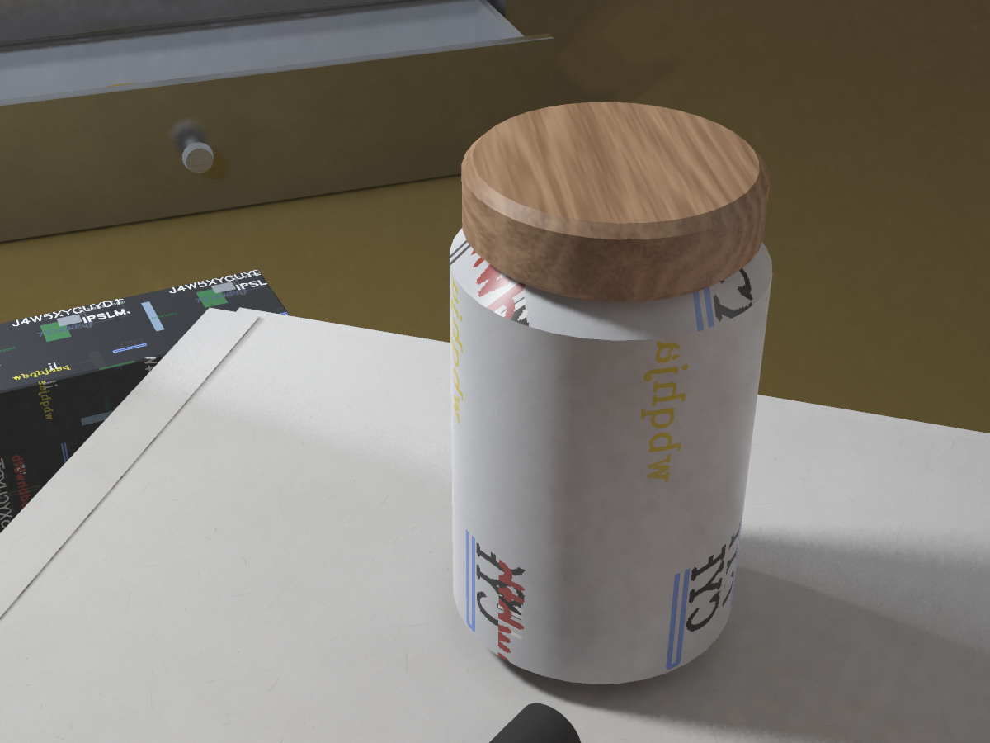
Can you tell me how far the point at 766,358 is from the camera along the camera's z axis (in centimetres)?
118.3

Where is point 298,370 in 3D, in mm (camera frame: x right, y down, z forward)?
(-53, 0, 403)

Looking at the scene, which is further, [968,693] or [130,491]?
[130,491]

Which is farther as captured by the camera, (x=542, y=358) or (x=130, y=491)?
(x=130, y=491)

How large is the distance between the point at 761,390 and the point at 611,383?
2.977 feet

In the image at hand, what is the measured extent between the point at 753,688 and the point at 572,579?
50mm

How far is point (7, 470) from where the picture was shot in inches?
25.78

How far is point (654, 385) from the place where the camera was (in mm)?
258

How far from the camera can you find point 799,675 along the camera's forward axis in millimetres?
307

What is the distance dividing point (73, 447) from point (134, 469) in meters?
0.315

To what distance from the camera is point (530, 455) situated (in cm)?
27.1

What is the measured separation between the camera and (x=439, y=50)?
137.6cm

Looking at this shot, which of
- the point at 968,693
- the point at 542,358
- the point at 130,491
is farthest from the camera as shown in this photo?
the point at 130,491

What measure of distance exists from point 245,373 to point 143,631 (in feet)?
0.332

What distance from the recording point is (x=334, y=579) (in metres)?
0.331

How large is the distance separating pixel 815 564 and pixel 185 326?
0.410 meters

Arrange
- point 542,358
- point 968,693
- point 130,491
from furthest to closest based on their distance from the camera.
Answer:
point 130,491
point 968,693
point 542,358

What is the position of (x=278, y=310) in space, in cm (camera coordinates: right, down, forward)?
(-10.1, -2.8, 69.2)

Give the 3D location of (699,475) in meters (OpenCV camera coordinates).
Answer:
(0.038, 0.019, 0.274)

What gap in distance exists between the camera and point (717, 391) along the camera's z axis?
26.6 centimetres

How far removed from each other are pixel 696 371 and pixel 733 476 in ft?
0.107

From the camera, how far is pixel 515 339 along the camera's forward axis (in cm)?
26.0
